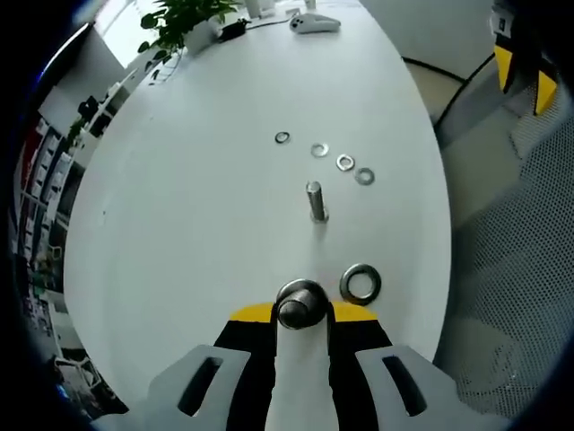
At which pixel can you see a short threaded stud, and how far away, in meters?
(315, 202), 0.132 meters

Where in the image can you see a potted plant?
(184, 23)

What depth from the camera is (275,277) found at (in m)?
0.17

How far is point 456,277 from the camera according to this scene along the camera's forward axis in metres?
0.14

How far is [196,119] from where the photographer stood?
25.9 centimetres

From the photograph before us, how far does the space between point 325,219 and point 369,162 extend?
0.257 ft

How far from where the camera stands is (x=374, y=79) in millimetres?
226

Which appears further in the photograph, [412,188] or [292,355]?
[412,188]

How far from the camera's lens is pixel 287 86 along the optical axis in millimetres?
244

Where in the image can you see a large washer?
[360,283]

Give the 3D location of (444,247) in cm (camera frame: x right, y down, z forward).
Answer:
(14.4, 2.8, 14.5)

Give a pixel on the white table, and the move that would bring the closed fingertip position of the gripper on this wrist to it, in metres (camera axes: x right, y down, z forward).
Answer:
[179,224], offset (-0.142, -0.043, 0.075)

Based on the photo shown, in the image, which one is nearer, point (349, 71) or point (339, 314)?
point (339, 314)

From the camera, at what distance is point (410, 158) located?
0.18 metres

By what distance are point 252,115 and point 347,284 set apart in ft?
0.79

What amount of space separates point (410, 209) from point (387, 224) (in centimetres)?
3.1

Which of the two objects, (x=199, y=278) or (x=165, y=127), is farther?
(x=165, y=127)

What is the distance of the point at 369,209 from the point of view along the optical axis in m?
0.17

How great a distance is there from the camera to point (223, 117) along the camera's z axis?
0.24 metres

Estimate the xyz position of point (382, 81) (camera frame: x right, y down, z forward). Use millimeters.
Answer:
(135, -219, 223)

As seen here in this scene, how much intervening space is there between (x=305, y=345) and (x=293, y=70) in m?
0.39
